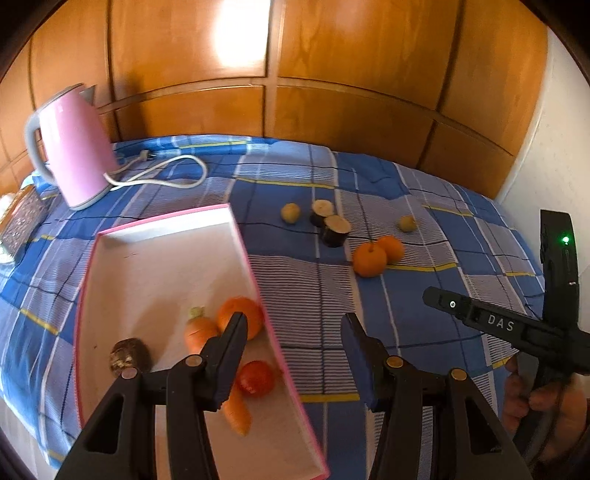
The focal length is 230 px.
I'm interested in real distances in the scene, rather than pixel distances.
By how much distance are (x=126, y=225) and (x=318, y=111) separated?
1.357 feet

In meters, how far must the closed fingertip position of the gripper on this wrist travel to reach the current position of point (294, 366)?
0.077

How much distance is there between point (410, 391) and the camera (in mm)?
58

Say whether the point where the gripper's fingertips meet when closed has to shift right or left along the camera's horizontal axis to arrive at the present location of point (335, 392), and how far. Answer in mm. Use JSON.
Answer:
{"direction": "right", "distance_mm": 36}

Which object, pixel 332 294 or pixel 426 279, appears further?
pixel 426 279

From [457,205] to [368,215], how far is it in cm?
26.8

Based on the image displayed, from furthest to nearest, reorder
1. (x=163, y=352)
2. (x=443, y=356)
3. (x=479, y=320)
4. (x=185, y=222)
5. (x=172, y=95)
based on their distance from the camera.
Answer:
(x=172, y=95) > (x=185, y=222) > (x=443, y=356) > (x=163, y=352) > (x=479, y=320)

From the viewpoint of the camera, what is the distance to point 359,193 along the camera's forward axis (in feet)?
1.203

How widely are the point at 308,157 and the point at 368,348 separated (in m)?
0.398

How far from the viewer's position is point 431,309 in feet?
0.762

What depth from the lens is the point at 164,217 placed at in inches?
9.69

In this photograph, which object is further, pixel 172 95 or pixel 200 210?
pixel 172 95

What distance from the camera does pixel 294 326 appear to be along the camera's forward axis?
20.7cm

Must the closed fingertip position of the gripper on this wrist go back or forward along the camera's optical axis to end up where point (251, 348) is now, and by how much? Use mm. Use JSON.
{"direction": "forward", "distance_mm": 53}

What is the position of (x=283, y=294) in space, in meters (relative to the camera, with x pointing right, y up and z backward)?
(-0.010, -0.038, -0.230)

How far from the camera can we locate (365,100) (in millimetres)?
378

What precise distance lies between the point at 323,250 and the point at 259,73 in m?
0.373

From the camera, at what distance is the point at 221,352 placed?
82 mm

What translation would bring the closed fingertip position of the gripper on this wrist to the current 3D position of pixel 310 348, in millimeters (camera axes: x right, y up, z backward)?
(16, -48, -62)

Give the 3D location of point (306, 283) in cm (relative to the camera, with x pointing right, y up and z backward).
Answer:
(1.5, -2.7, -24.0)

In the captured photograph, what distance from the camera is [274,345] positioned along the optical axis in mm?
164

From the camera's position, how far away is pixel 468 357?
187mm

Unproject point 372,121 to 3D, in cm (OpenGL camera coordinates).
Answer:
(17.5, 30.0, -41.3)

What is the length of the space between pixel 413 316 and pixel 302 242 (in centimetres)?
16.2

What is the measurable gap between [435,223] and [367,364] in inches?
13.30

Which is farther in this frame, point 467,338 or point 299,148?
point 299,148

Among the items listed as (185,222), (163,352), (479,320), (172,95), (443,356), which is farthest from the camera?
(172,95)
